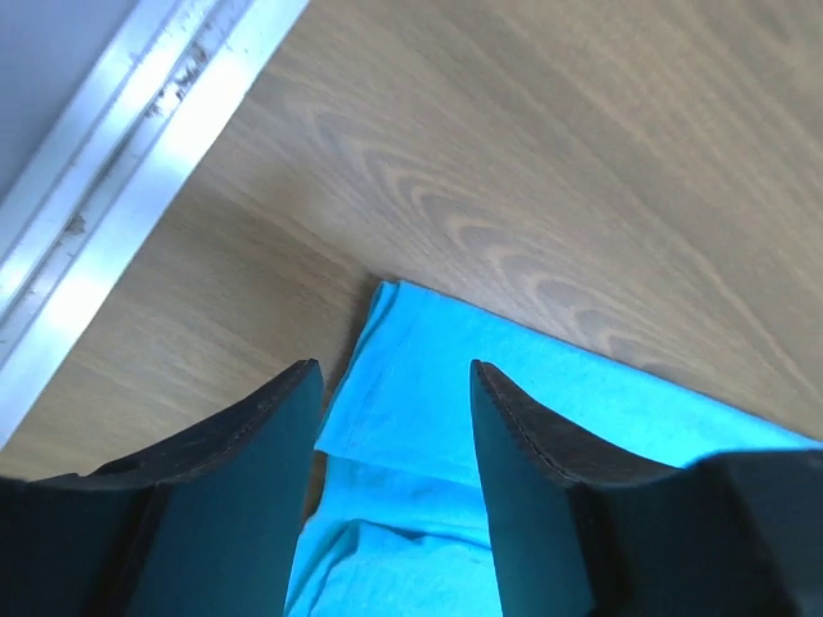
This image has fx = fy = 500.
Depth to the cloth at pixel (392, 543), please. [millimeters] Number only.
225
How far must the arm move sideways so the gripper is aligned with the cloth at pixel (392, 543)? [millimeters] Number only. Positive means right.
-4
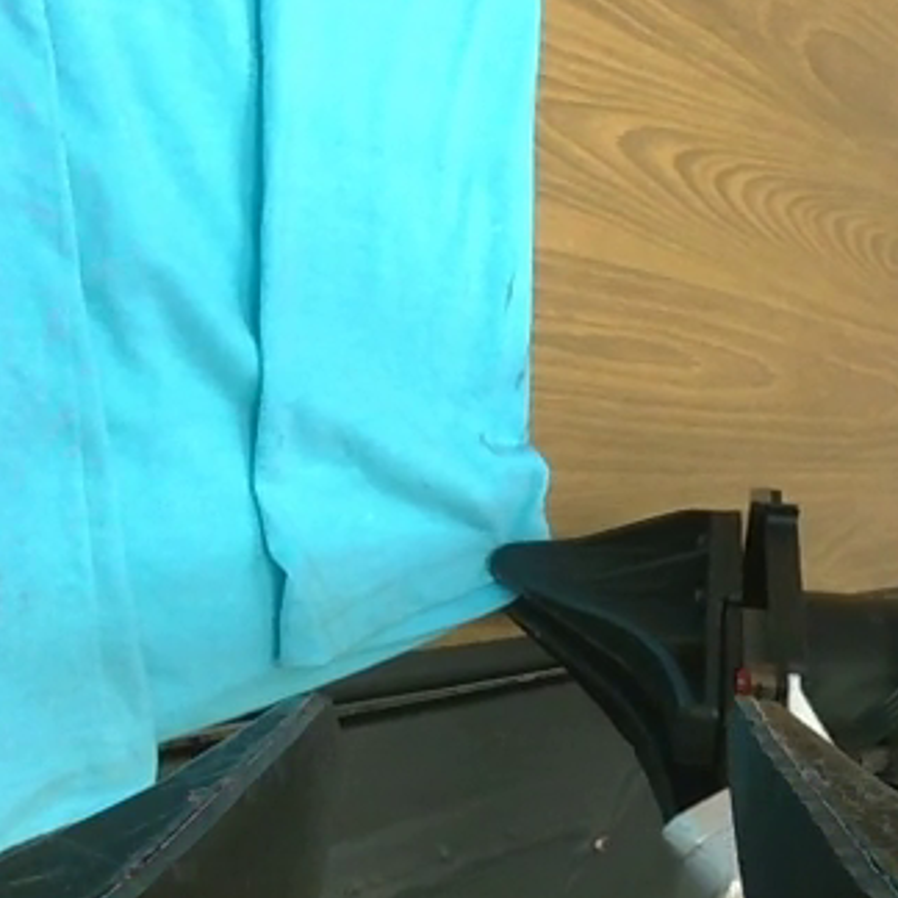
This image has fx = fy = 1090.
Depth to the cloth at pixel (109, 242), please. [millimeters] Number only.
257
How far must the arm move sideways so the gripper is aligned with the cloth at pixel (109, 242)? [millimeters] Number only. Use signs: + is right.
-105
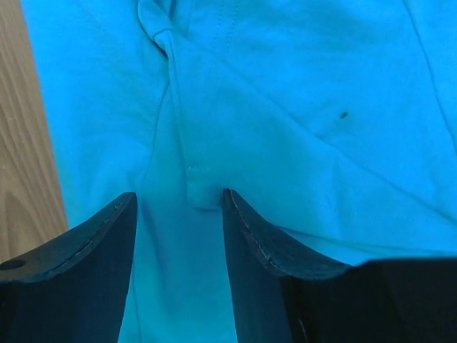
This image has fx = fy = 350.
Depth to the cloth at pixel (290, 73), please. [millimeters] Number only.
151
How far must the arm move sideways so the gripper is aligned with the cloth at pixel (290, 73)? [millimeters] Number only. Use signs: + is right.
+49
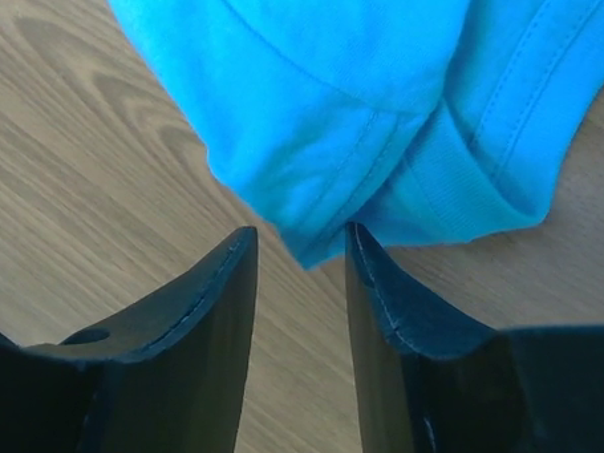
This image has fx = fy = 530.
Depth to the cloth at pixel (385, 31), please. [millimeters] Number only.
122
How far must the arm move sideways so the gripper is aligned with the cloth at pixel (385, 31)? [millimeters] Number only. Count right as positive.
+21
